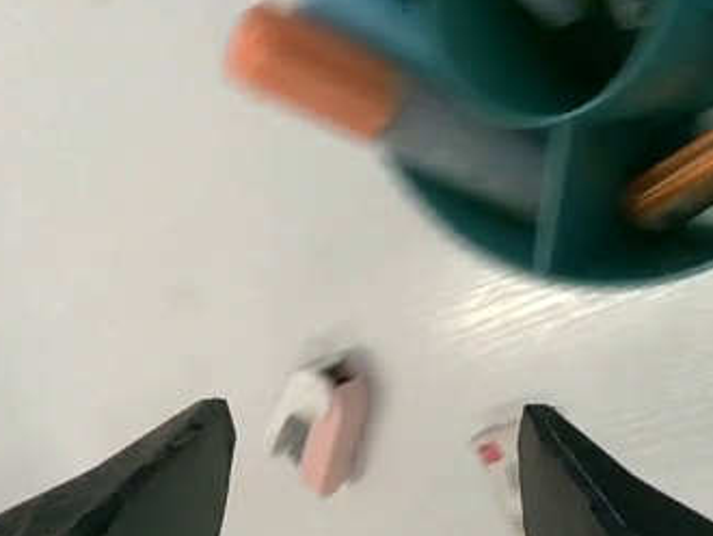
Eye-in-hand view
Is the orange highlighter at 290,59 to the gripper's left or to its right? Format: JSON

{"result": "left"}

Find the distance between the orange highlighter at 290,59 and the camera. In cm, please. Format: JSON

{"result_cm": 22.0}

